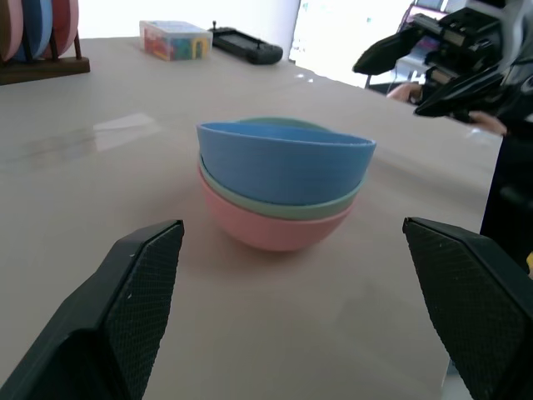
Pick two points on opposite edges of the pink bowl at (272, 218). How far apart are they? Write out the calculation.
Real size ≈ 9.5 cm
Endpoints: (207, 205), (331, 231)
Size in pixels = √((331 - 207)² + (231 - 205)²) = 127 px
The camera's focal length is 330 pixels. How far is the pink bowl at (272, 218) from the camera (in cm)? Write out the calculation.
Distance = focal length · real size / size in pixels = 330 · 9.5 / 127 = 24.7 cm
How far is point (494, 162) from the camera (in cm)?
53.4
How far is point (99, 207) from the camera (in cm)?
29.0
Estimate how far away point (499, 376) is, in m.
0.06
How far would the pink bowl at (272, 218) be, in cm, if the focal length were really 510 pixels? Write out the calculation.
Distance = focal length · real size / size in pixels = 510 · 9.5 / 127 = 38.1 cm
